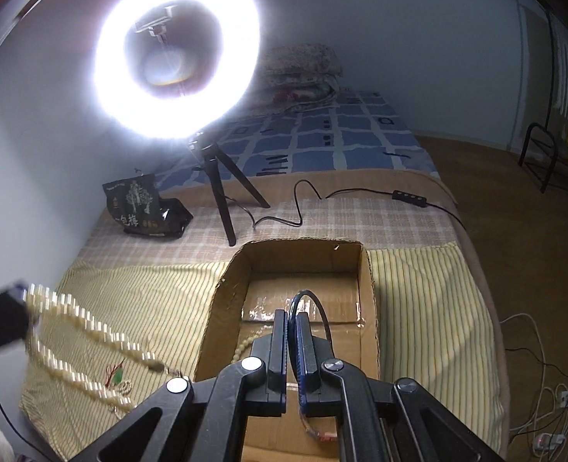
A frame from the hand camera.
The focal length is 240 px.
Check whether the distance from the camera to the surface at (221, 350) is below 300 mm. Yes or no?
Yes

If you stretched a string from the surface at (88, 237) straight to the surface at (329, 207), how long would it be? No need to be exact.
729 mm

How far off is the surface at (88, 237) from whoever took this picture? No need to be exact.
579 mm

Estimate the distance from the camera to the surface at (242, 349). No need to be exact.
266 mm

Tell me which of the surface at (329, 207) and the surface at (479, 156) is more distant from the lens.
The surface at (479, 156)

Work out how far the surface at (242, 349) is from the surface at (479, 156). No need to be exact.
1749 mm

How far is the surface at (320, 292) from where the picture was taken? No need to be exact.
307 mm

What is the direct line distance between the surface at (221, 350) and the surface at (320, 292)? No need to be exact.
147 mm

